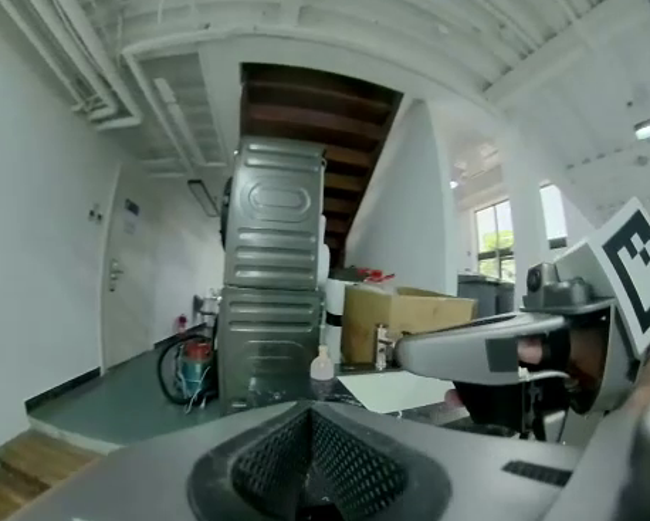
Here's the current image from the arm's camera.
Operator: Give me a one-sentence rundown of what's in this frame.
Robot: A fisheye wrist view of a white-walled room with stacked ribbed grey metal panels or appliances under a staircase, a cardboard box, a small pale bottle, a door on the left, and a handheld device with a black-and-white marker on the right.
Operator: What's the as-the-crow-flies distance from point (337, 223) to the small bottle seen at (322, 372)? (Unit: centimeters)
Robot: roughly 213.3 cm
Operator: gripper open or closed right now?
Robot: Can't tell from this view
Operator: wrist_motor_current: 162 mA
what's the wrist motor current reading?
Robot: The wrist motor current is 162 mA.
